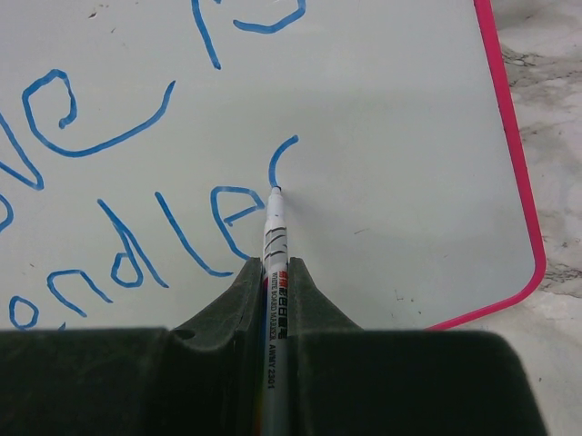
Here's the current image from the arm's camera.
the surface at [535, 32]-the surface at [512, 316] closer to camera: the surface at [512, 316]
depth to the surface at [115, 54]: 6.2 inches
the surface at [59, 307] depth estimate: 8.7 inches
